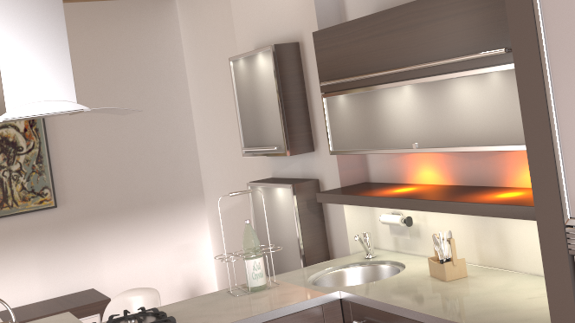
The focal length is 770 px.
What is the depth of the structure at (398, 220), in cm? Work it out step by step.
Opposite edges: (379, 216), (412, 221)
Real size ≈ 16.3 cm
Apparent size = √((412 - 379)² + (221 - 216)²) = 33 px
Depth = focal length × real size / apparent size = 770 × 16.3 / 33 = 380.3 cm
